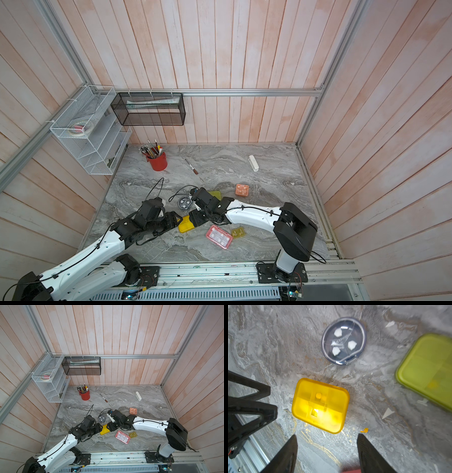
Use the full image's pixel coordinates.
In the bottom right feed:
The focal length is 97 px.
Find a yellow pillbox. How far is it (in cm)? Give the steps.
Location: (320, 405)
Edge pixels: (293, 399), (346, 413)
Size in the image = √((346 − 293)² + (413 − 399)²) = 55 px
Physical size ≈ 9.4 cm
Distance from the camera = focal length × physical size ÷ size in the image = 97 × 9.4 ÷ 55 = 16.6 cm
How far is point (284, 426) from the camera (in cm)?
20.5
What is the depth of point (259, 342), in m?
0.25
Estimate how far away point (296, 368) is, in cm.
20.6
